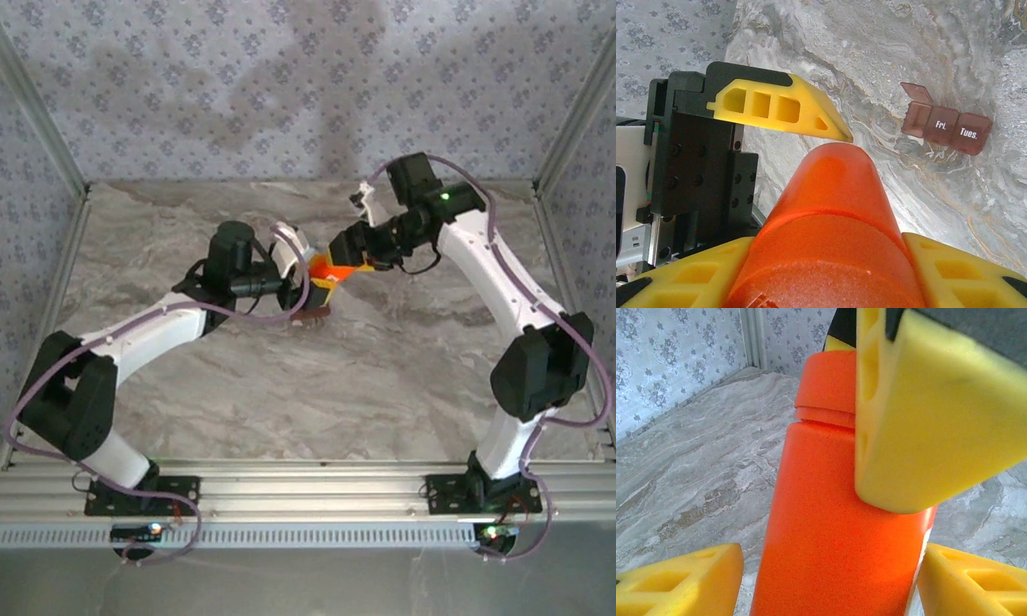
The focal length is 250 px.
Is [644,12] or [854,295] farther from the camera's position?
[644,12]

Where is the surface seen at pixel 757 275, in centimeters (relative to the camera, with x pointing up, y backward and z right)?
(-2.8, -5.7, -1.5)

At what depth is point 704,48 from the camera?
2.096 feet

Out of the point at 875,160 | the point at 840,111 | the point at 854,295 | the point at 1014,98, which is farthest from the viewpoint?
the point at 840,111

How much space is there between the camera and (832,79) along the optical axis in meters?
0.393

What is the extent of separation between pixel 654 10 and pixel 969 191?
2.247 ft

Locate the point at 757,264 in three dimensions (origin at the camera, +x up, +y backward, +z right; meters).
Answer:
(-0.027, -0.061, -0.016)

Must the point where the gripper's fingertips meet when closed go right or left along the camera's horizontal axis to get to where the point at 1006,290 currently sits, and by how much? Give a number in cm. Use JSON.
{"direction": "right", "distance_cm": 4.2}

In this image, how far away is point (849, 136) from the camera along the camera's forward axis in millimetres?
115

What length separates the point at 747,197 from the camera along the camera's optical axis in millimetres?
171

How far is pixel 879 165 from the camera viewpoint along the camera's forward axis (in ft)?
1.122

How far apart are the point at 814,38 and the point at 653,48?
1.337 ft

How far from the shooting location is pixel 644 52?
0.561 metres

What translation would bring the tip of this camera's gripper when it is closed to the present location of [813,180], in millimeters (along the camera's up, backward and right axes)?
(26, -1, -4)

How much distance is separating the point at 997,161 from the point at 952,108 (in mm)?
69

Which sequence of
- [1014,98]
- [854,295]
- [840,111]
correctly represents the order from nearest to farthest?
[854,295] < [1014,98] < [840,111]

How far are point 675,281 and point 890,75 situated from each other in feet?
1.055

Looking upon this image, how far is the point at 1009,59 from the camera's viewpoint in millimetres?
244

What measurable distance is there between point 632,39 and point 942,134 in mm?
645

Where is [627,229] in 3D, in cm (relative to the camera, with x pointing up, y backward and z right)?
(-3.8, -12.3, -9.7)

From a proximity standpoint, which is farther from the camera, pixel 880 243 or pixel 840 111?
pixel 840 111

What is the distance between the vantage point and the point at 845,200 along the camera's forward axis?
0.078 meters

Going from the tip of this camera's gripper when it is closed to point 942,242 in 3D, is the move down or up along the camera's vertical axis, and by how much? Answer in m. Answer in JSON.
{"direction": "down", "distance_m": 0.067}

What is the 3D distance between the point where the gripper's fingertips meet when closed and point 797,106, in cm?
6.2

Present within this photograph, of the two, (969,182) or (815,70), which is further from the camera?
(815,70)

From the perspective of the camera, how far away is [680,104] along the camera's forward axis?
116 millimetres

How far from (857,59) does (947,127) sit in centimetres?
16.9
